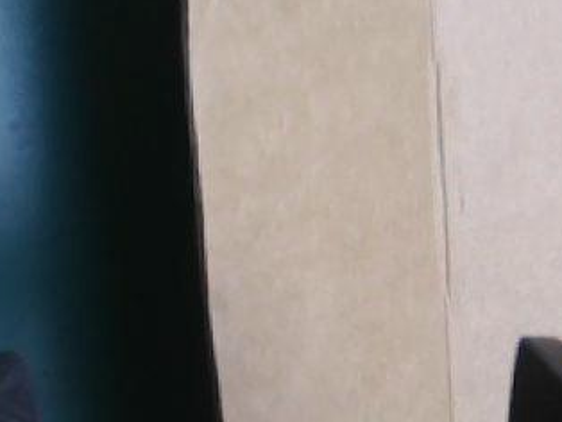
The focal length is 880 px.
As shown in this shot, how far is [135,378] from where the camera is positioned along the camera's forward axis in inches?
7.63

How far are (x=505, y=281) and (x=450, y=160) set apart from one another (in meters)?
0.04

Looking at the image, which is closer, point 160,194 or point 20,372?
point 20,372

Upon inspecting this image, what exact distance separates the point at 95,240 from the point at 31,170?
2.0cm

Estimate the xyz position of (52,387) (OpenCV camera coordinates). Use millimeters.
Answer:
(-47, 36, 184)

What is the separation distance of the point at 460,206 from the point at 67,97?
11.1cm

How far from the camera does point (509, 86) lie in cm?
24.2

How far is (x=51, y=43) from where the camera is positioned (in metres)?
0.18

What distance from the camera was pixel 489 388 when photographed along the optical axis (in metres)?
0.25

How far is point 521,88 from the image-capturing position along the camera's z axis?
9.65 inches

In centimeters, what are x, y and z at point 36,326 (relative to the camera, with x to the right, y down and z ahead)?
(-5.0, 2.4, 18.1)

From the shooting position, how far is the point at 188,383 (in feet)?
0.66

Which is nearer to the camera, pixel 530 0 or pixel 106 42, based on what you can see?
pixel 106 42

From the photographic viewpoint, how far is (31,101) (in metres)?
0.17

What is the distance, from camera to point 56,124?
0.585ft

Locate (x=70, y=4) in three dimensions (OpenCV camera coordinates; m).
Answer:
(-0.042, -0.042, 0.177)

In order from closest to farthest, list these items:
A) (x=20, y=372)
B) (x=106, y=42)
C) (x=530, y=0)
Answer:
(x=20, y=372) < (x=106, y=42) < (x=530, y=0)

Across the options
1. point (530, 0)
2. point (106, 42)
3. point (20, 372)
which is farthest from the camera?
point (530, 0)

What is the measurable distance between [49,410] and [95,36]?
3.07 inches

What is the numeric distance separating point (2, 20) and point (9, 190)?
0.03m

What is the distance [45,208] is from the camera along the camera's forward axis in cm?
17.9
